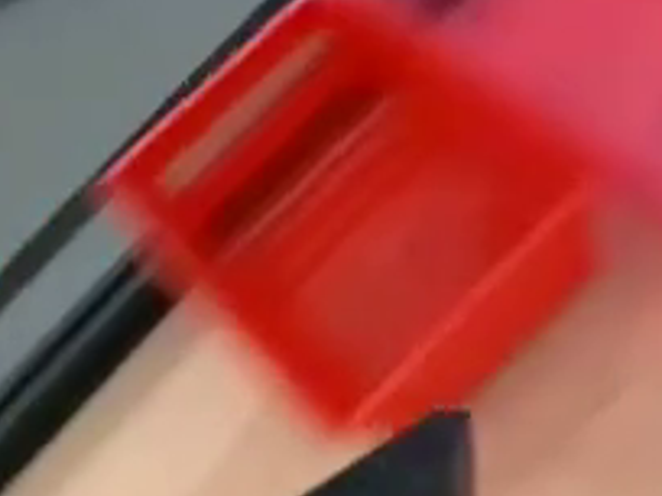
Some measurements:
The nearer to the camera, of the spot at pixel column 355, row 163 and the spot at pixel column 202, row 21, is the spot at pixel column 355, row 163.
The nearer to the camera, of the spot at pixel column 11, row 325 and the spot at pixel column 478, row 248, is the spot at pixel column 478, row 248.
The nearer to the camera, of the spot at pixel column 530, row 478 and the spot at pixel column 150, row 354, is the spot at pixel column 530, row 478.
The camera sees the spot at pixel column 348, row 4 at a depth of 385 millimeters.
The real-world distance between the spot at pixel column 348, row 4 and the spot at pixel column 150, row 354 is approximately 150 millimeters.
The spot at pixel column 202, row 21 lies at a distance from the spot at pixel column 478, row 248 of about 1568 millimeters.
